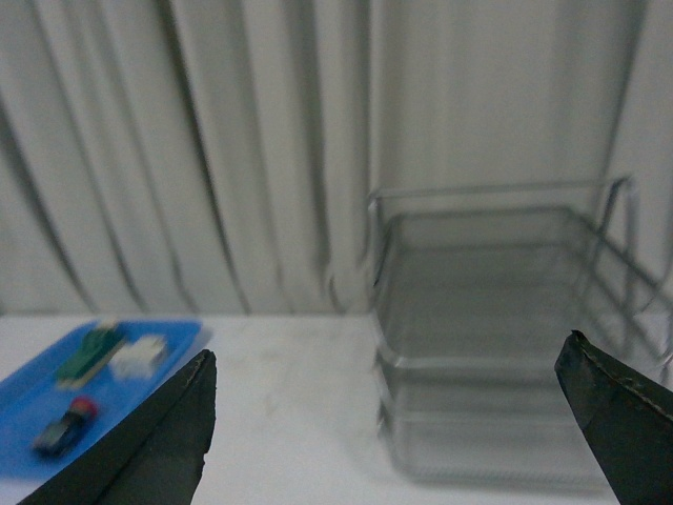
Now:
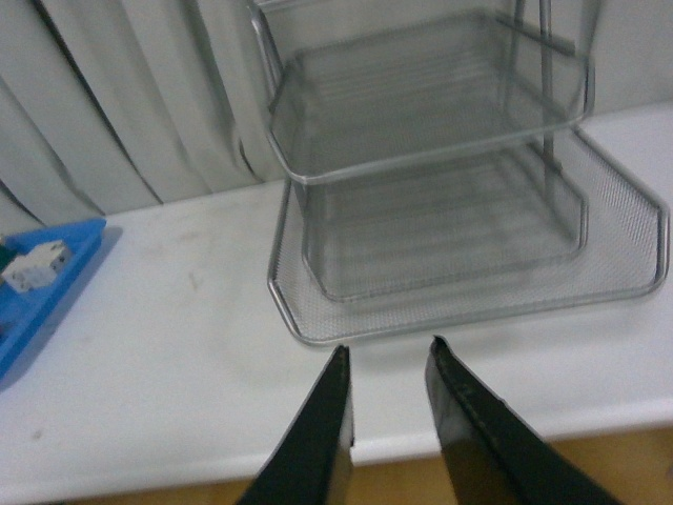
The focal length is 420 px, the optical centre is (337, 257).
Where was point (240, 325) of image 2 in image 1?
[307, 466]
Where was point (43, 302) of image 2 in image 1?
[139, 398]
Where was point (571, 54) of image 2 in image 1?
[657, 289]
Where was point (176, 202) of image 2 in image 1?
[262, 315]
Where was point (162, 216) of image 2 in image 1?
[249, 327]
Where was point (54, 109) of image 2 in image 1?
[186, 229]
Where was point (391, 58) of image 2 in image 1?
[481, 231]
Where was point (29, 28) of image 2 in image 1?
[189, 172]
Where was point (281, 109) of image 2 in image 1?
[381, 284]
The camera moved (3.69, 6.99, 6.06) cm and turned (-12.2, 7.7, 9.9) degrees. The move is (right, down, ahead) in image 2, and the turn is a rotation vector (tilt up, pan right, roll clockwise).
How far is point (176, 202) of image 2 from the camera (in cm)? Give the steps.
In image 1: (262, 315)
Lens distortion: small
Without the rotation = (262, 315) rotated by (12.2, -7.7, -9.9) degrees = (207, 243)
Disparity in y = 243 - 202 = 41 px
Pixels from centre = 243 - 257 = -14 px
Depth = (focal length * move down - pixels from centre * move ahead) / disparity = (420 * 6.99 - (-14) * 6.06) / 41 = (2935.8 - (-84.84)) / 41 = 3020.64 / 41 = 73.7 cm
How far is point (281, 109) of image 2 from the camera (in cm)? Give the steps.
In image 1: (381, 284)
Lens distortion: small
Without the rotation = (381, 284) rotated by (12.2, -7.7, -9.9) degrees = (321, 191)
Disparity in y = 191 - 109 = 82 px
Pixels from centre = 191 - 257 = -66 px
Depth = (focal length * move down - pixels from centre * move ahead) / disparity = (420 * 6.99 - (-66) * 6.06) / 82 = (2935.8 - (-399.96)) / 82 = 3335.76 / 82 = 40.7 cm
